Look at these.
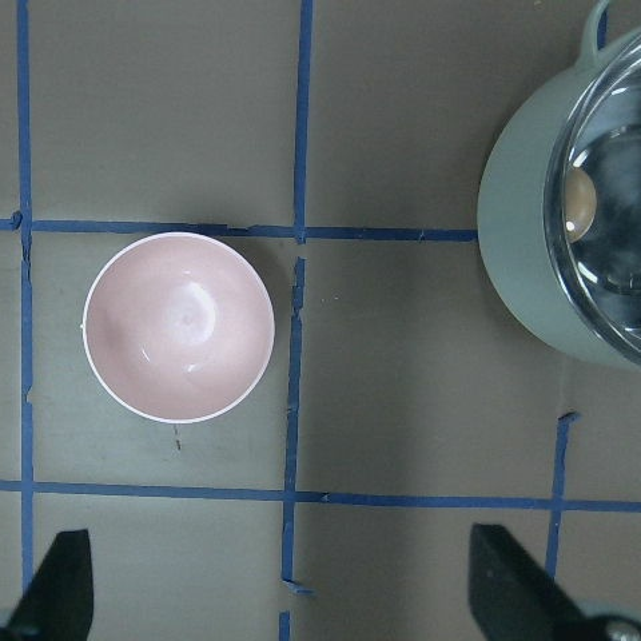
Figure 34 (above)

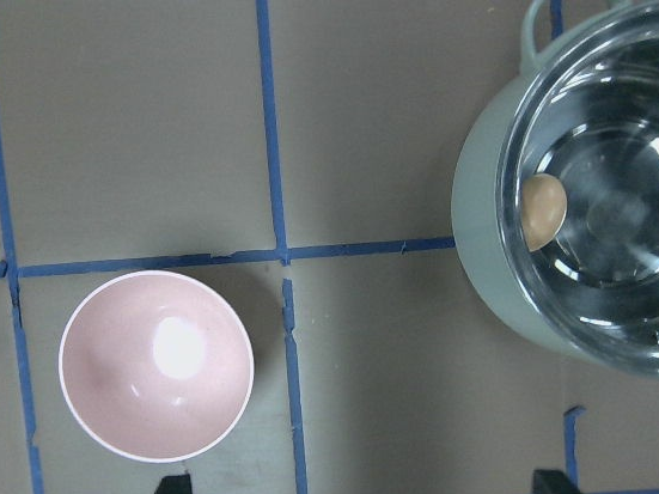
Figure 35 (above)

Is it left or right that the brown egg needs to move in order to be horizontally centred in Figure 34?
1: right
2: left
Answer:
2
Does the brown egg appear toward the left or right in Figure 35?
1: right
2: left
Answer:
1
